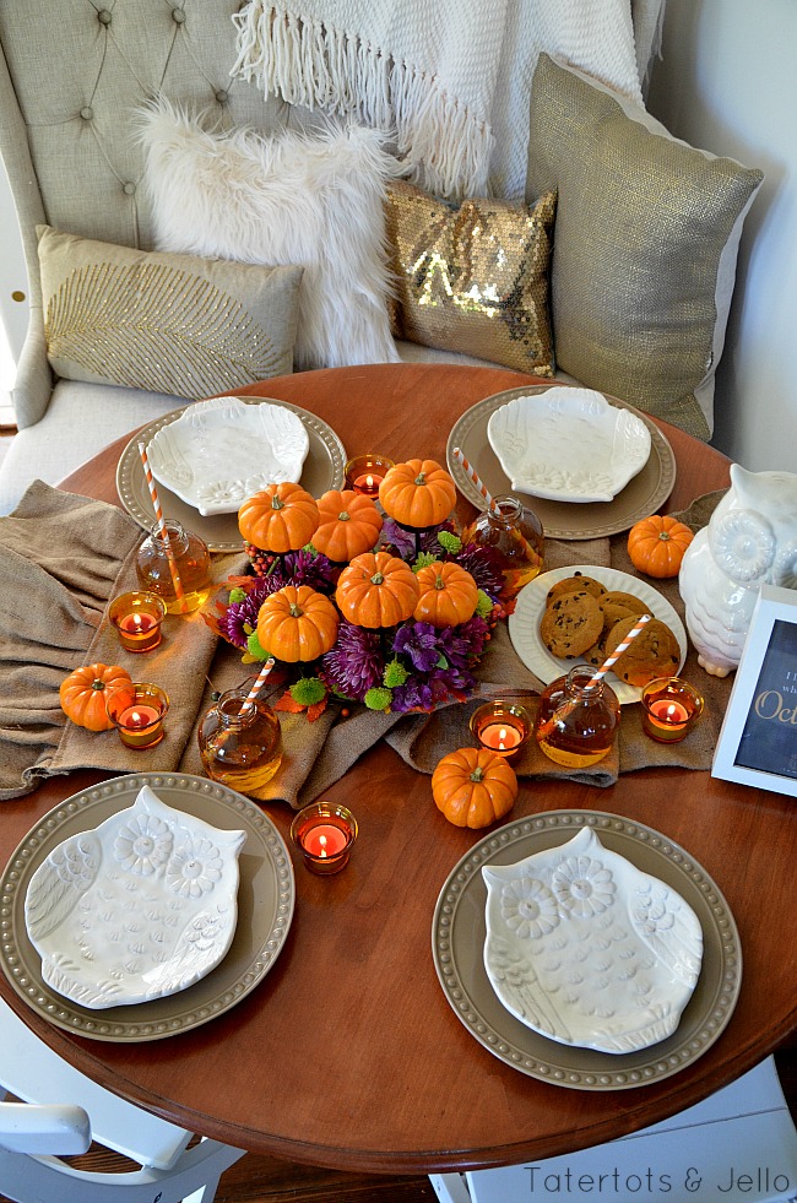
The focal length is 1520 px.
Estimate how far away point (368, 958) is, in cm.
150.4
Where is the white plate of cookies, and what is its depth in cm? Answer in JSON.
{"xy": [596, 627], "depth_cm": 171.0}
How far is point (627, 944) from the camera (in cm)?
151.0
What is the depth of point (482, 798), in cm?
157.5
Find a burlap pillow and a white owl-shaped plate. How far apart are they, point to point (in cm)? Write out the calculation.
Burlap pillow: pixel (636, 245), depth ≈ 227.4 cm
White owl-shaped plate: pixel (135, 905), depth ≈ 153.2 cm
Gap in the image plane ≈ 104.5 cm
Depth gap = 227.4 − 153.2 = 74.2 cm
Distance = √(gap in the image plane² + depth gap²) = √(104.5² + 74.2²) = 128.2 cm
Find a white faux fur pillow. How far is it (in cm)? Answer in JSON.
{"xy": [283, 218], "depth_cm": 235.6}
